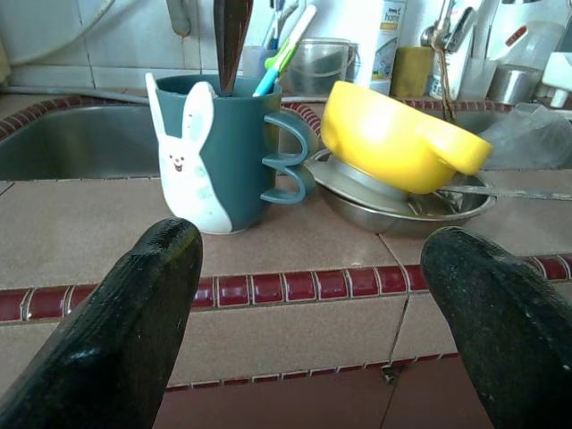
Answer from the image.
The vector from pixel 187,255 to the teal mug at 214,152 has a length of five inches.
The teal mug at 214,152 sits eight inches from the camera.
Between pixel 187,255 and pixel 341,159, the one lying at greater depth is pixel 341,159.
